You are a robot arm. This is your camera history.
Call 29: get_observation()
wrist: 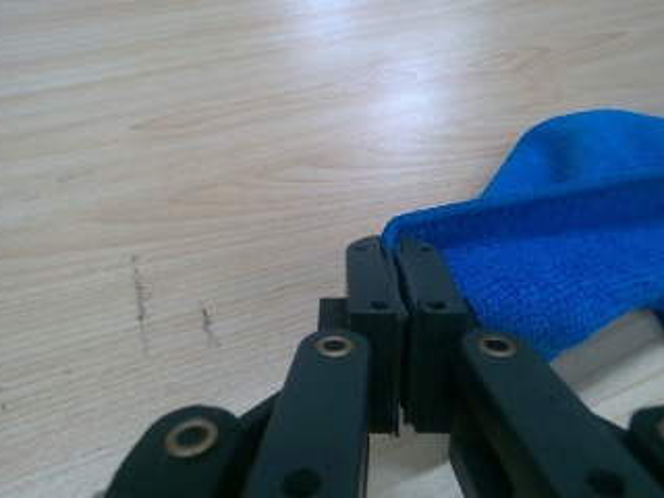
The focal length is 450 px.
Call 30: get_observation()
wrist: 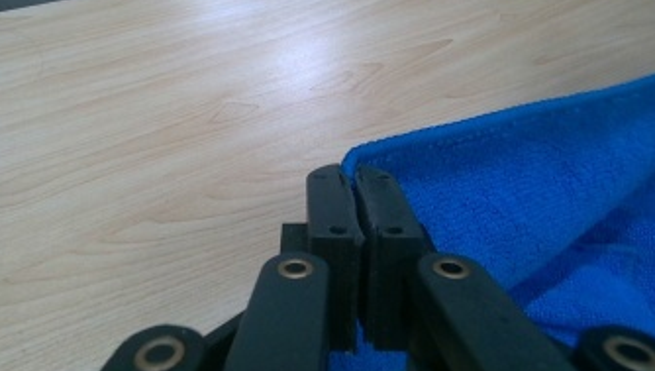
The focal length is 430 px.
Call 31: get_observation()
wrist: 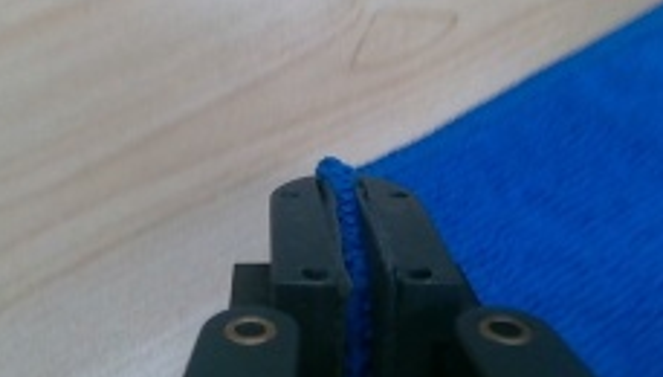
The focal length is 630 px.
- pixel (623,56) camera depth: 152 millimeters
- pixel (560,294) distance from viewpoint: 106 millimeters
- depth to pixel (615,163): 127 millimeters
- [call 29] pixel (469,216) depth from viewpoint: 130 millimeters
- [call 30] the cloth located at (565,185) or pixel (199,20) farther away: pixel (199,20)
